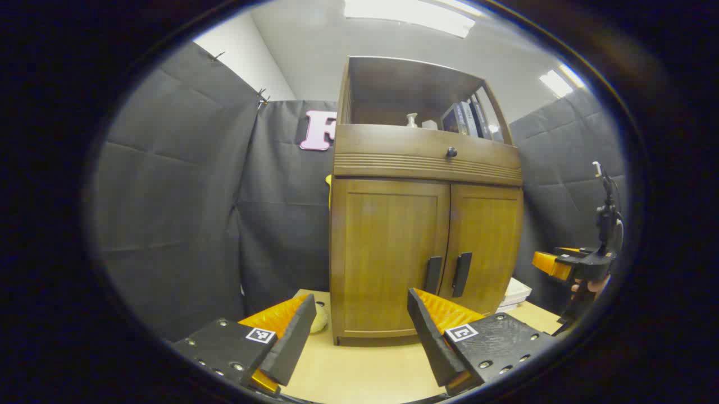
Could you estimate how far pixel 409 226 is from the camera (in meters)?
0.428

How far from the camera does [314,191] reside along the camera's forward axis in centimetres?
101.7

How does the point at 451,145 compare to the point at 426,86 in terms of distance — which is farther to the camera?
the point at 426,86

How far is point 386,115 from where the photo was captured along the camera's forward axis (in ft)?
2.609

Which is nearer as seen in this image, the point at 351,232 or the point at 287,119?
the point at 351,232

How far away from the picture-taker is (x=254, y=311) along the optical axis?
83.2 centimetres

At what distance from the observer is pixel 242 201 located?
0.893m

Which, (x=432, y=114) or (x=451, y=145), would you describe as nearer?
(x=451, y=145)

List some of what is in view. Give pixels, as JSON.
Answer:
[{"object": "light wooden table", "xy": [359, 376]}]

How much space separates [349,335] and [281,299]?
704 mm

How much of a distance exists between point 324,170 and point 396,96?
627 millimetres

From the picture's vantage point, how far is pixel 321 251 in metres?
0.983

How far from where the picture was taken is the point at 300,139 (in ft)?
3.394

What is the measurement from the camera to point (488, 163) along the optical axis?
1.370 ft

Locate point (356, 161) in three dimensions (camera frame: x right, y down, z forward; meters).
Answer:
(-0.007, -0.119, 0.430)

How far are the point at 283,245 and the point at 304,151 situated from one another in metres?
0.653

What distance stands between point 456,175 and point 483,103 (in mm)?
512

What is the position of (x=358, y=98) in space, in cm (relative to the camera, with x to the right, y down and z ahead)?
(-0.9, -60.8, 76.0)
